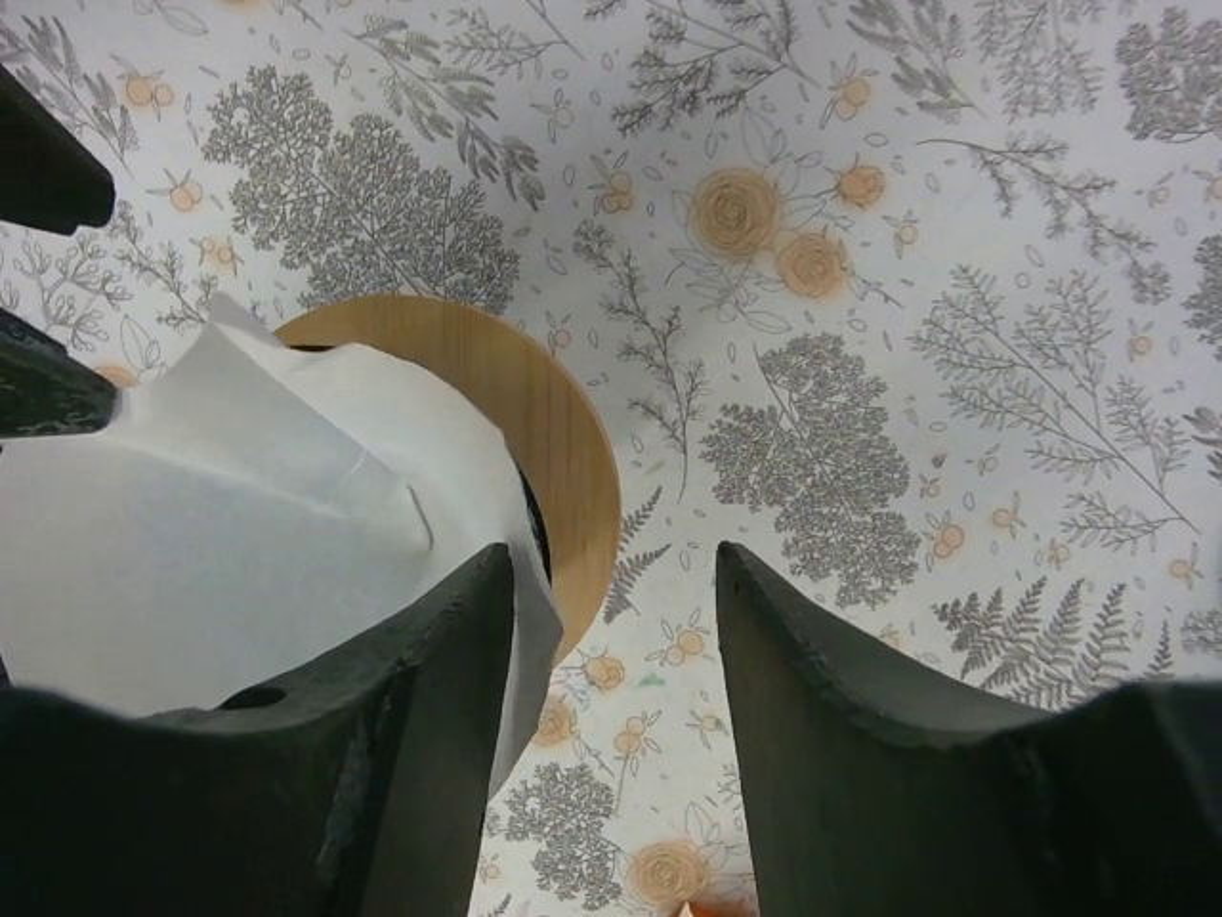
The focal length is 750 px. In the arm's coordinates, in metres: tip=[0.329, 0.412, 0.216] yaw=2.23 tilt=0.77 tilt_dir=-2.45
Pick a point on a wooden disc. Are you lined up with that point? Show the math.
Wooden disc: at (506, 373)
Spot straight below the gripper: (618, 517)
Error right in the picture: about -0.029 m
Error up in the picture: about 0.039 m
Picture right, in the arm's axes = (cos(yaw), sin(yaw)) = (cos(2.23), sin(2.23)) = (-0.612, 0.790)
Picture up, in the arm's axes = (-sin(yaw), cos(yaw)) = (-0.790, -0.612)
Move = error right * picture right + error up * picture up = -0.029 * (-0.612, 0.790) + 0.039 * (-0.790, -0.612) = (-0.013, -0.047) m
Goal = tip + move = (0.329, 0.412) + (-0.013, -0.047) = (0.316, 0.365) m
Length of the move = sqrt((-0.013)^2 + (-0.047)^2) = 0.049 m
Lined up (within 0.02 m)? 0.049 >= 0.02, so no
